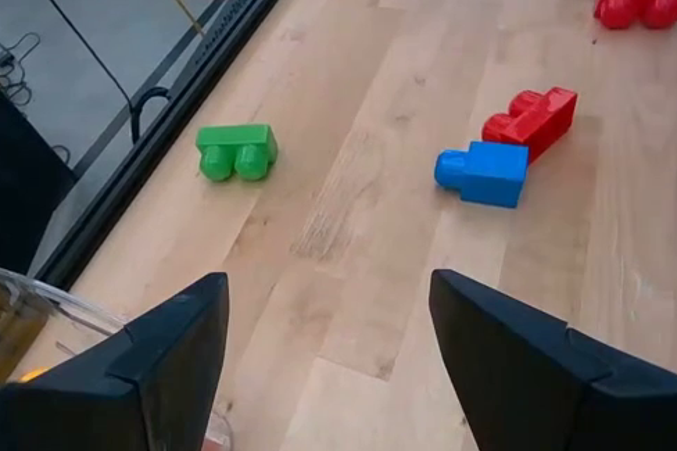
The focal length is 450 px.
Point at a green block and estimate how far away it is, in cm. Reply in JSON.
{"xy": [239, 146], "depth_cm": 37.3}
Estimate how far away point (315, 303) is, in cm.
31.1
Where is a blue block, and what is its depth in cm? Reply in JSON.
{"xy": [483, 172], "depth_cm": 30.4}
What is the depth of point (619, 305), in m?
0.267
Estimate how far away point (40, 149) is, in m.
1.572
